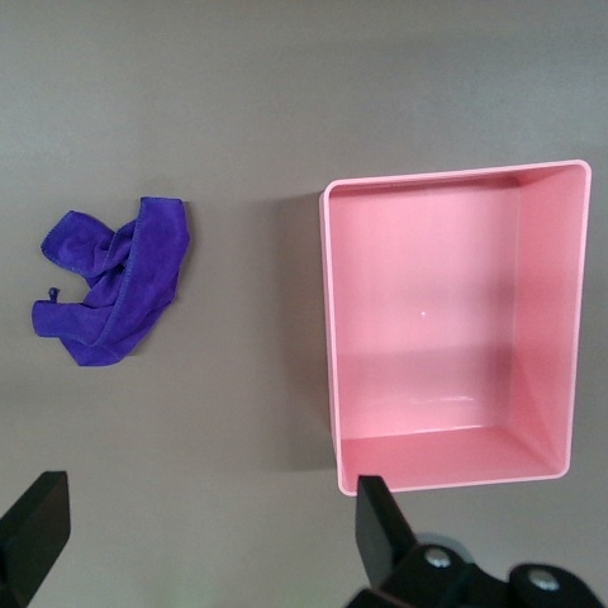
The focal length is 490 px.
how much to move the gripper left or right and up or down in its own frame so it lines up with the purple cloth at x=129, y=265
The in-plane displacement from the gripper axis to the purple cloth at x=129, y=265 amounts to 11.2 centimetres to the left and 6.1 centimetres up.
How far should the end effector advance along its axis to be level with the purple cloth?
For the fingertips to be even with the purple cloth, the arm must advance 35.9 centimetres.
